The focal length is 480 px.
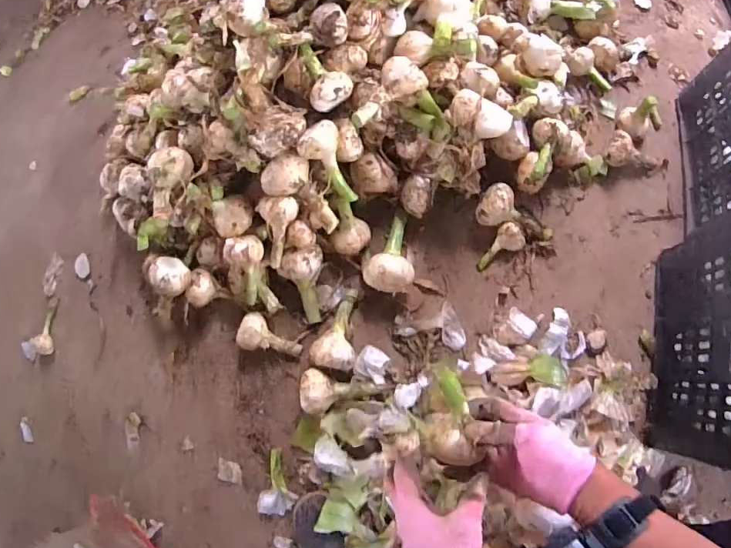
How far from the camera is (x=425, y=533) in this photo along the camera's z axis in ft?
1.105

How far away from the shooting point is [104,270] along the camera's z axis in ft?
2.272

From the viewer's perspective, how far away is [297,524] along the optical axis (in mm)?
577

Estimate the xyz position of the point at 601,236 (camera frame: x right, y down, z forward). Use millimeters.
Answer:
(339, -56, 622)

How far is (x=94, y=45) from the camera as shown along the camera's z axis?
0.823m

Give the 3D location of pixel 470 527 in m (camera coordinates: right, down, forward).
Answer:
(0.079, 0.204, 0.335)

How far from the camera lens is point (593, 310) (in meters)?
0.602

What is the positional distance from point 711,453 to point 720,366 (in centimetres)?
10.2

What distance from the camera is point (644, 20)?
697 millimetres

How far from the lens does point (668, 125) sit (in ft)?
2.110

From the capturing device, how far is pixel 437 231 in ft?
2.126

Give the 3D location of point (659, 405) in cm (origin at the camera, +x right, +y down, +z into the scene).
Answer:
(40.1, 18.3, 54.3)

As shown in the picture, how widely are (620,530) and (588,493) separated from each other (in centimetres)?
4.4

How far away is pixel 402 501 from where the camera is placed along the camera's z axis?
1.187 ft

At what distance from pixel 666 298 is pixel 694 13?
65.0 cm
